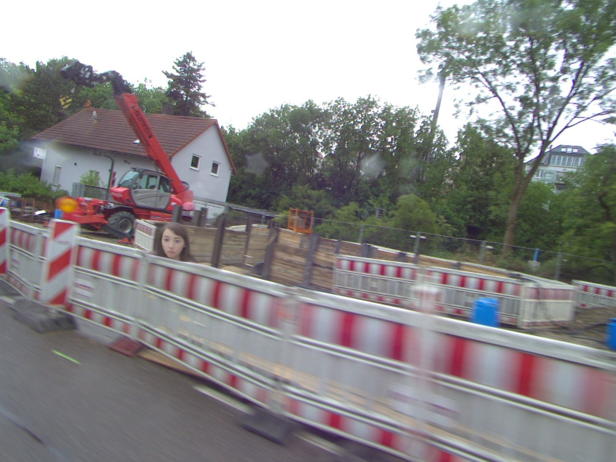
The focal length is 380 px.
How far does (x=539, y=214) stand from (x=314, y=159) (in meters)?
29.8

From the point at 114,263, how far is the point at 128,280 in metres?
0.33

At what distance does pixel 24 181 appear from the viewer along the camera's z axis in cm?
2741

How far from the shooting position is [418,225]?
23421mm

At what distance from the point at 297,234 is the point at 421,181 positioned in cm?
3292

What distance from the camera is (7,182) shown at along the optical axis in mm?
27427

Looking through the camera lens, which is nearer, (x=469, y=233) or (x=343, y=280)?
(x=343, y=280)

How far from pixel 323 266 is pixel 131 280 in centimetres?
670

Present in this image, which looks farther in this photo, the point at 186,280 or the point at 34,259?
the point at 34,259

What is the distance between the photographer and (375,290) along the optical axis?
32.3 ft

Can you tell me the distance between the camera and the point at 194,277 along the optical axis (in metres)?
3.83

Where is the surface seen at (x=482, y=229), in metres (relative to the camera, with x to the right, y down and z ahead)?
(20.13, -0.21, 42.73)

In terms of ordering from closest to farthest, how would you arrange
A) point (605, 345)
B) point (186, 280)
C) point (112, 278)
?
point (186, 280), point (112, 278), point (605, 345)

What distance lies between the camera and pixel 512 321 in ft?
26.4

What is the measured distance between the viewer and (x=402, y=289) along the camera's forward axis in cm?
957

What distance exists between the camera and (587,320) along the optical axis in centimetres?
1030

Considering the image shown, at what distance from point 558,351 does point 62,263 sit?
7.79m

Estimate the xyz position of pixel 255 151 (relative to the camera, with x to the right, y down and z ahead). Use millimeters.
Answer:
(-7394, -10857, 54815)

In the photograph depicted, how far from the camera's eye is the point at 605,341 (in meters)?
8.04

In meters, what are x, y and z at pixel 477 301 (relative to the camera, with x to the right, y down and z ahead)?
(3.35, 1.33, 7.28)

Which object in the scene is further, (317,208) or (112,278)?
(317,208)

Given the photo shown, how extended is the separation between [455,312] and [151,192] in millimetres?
14197

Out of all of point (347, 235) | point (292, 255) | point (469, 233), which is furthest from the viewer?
point (469, 233)
